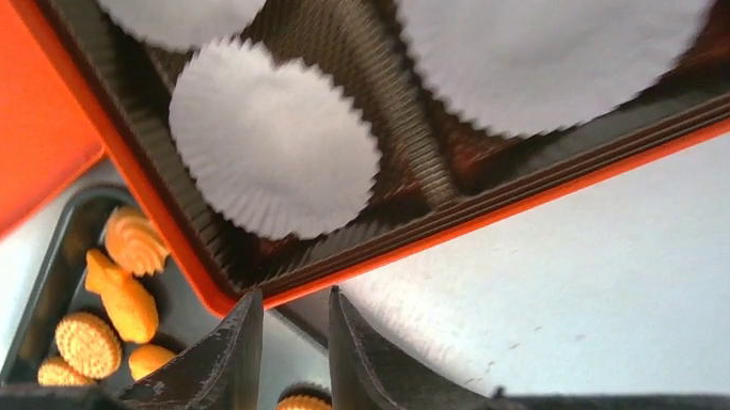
Input: Seen from the camera, to align the gripper with the orange cookie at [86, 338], should I move the gripper right or left?
Options: right | left
Output: left
Input: When the gripper slides sideways to push the orange cookie, which side of the gripper trails, left or right, from the camera's view?
Options: left | right
Output: right
